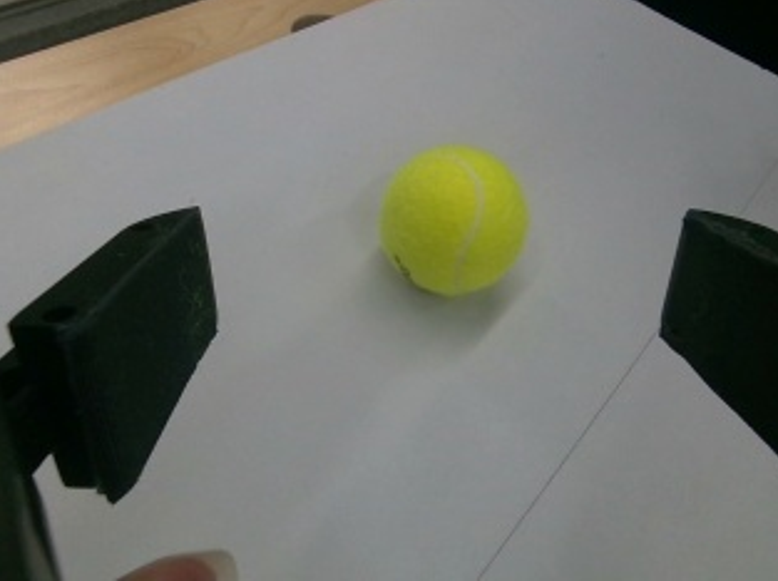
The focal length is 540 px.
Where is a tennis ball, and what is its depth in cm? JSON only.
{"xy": [453, 222], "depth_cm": 21.6}
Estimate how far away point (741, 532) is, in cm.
21.5
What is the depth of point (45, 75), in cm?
34.1
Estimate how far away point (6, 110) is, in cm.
31.9
